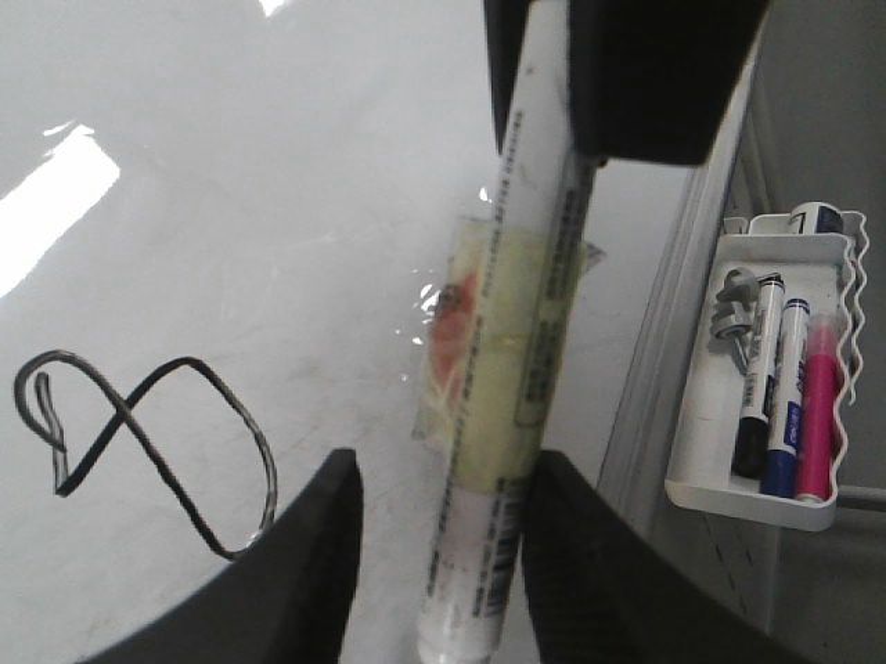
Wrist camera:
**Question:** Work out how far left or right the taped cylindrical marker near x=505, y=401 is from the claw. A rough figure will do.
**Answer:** I need to move sideways to line up with the taped cylindrical marker near x=505, y=401, and the move is 1 centimeter to the right.

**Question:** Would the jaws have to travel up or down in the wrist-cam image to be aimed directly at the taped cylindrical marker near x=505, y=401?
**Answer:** Per the wrist feed, pointing the jaws at the taped cylindrical marker near x=505, y=401 needs a move up.

